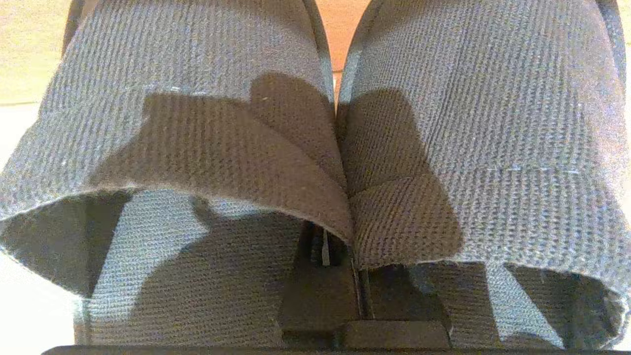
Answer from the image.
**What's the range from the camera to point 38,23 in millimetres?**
196 mm

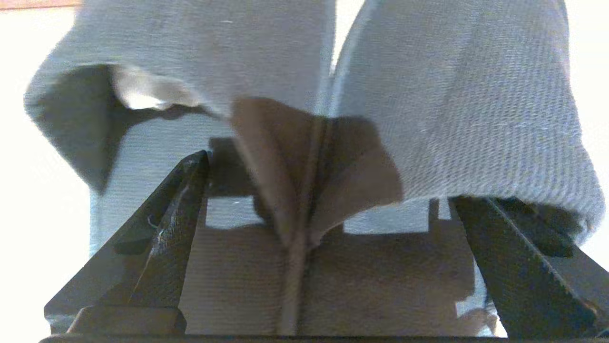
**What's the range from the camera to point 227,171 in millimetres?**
125 mm

